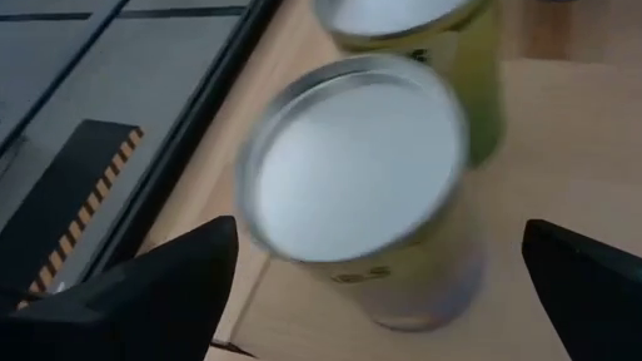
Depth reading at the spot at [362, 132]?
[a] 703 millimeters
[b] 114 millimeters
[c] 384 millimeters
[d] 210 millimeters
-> [b]
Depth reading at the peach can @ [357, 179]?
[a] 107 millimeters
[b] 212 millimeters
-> [a]
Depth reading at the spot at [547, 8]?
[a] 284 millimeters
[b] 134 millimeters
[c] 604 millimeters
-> [a]
